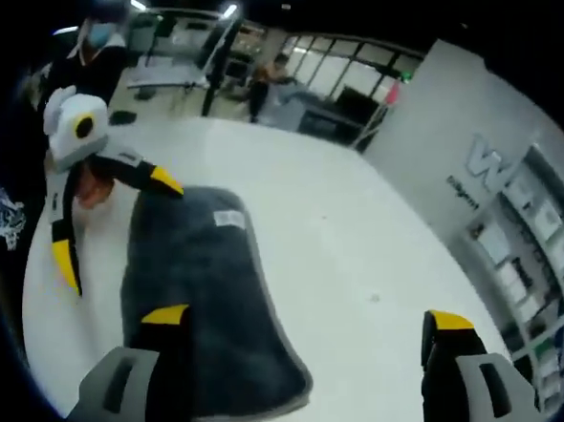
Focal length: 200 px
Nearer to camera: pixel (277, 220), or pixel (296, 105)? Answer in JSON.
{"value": "pixel (277, 220)"}

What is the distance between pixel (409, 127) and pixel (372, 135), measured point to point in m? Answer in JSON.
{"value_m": 0.56}

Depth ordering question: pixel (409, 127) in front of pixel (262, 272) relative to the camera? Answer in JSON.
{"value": false}

